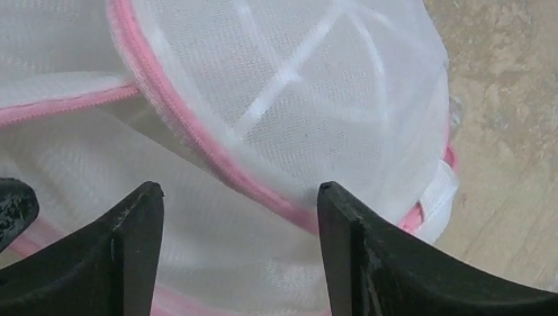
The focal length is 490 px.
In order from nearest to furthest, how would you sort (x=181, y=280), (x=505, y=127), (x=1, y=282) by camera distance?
(x=1, y=282)
(x=181, y=280)
(x=505, y=127)

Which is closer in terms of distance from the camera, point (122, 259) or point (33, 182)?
point (122, 259)

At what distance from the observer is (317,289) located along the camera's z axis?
0.20 m

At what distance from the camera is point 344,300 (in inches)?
4.30

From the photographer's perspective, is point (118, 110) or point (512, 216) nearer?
point (118, 110)

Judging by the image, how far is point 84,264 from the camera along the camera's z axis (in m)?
0.08

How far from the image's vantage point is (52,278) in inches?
2.97

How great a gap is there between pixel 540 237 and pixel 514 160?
0.158ft

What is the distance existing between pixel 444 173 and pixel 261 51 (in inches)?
3.86

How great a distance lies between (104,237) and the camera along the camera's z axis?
96 mm

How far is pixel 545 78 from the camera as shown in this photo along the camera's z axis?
291mm

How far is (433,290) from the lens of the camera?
6.9cm

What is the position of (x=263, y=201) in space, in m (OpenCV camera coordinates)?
(-0.005, 0.013, 0.143)

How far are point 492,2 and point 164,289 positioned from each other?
23.2cm

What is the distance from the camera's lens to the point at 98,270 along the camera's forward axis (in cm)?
8.2

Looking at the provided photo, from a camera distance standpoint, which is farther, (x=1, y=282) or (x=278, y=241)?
(x=278, y=241)

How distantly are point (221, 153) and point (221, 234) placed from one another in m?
0.05

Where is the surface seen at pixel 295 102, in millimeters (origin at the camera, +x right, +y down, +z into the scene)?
(5, -17, 149)

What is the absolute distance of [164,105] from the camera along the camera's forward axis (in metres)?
0.13

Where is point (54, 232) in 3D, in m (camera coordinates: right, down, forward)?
(-0.073, 0.024, 0.154)

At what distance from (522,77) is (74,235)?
0.27 metres

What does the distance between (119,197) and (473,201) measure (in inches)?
7.63

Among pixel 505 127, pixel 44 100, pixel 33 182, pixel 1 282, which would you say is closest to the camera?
pixel 1 282
